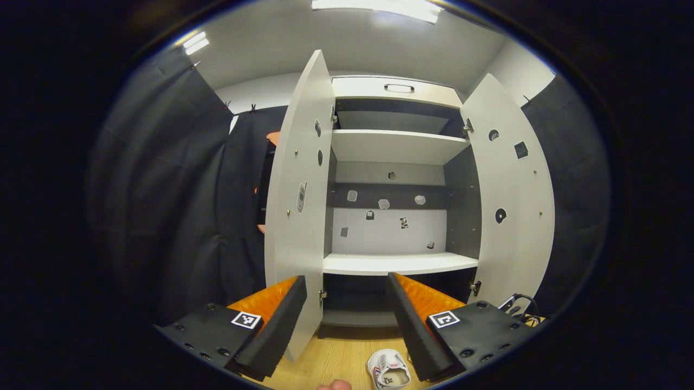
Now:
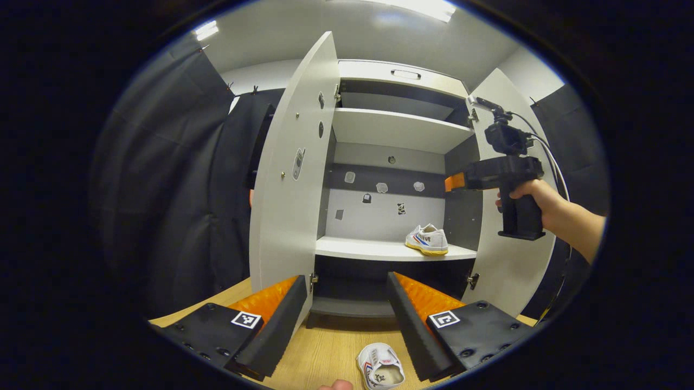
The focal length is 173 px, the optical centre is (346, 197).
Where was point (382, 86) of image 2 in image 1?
[376, 103]
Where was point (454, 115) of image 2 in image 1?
[449, 125]
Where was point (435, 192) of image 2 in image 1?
[436, 204]
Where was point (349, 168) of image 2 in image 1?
[351, 187]
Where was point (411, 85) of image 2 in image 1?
[405, 100]
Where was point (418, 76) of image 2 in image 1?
[412, 88]
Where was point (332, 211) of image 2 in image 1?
[337, 229]
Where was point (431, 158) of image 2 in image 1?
[430, 170]
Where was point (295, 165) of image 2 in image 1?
[299, 200]
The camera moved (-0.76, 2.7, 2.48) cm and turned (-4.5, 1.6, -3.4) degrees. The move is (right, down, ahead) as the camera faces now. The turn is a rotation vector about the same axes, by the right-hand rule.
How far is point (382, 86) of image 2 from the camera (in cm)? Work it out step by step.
Match in image 1: (376, 103)
Lens distortion: too large to triangulate
Depth by eye ≈ 52.4 cm
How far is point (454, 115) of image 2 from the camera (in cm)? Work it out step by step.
Match in image 1: (449, 125)
Lens distortion: too large to triangulate
Depth by eye ≈ 55.3 cm
